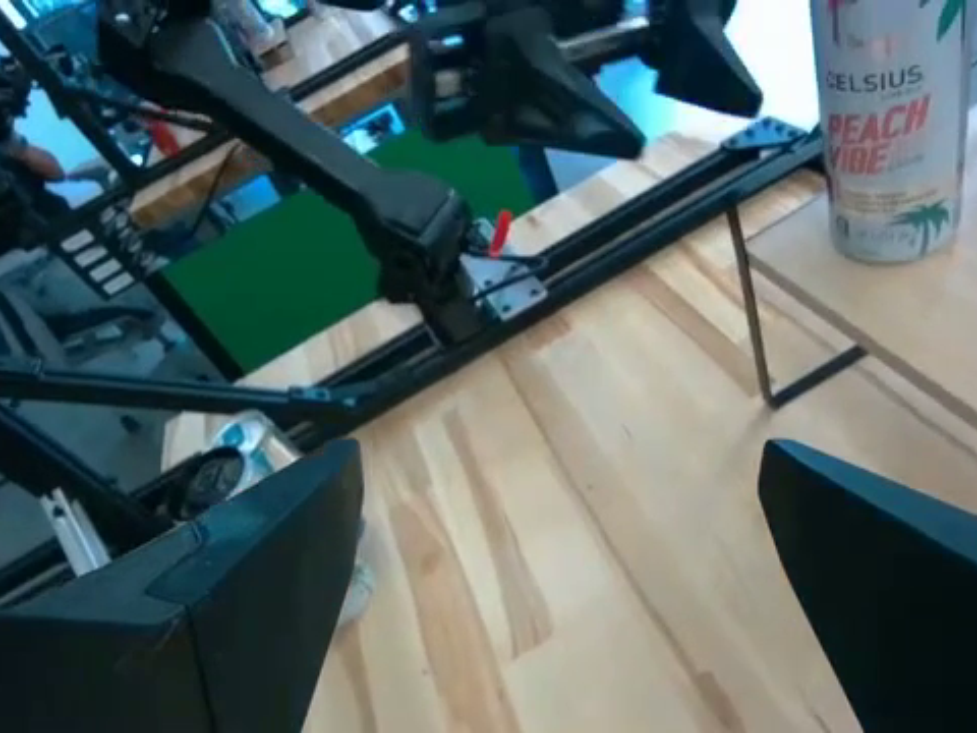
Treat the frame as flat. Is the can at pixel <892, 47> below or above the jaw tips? above
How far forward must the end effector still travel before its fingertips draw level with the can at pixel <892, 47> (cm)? 17.0
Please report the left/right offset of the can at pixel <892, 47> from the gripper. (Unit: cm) right by 12.7
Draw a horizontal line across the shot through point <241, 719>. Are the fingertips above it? yes
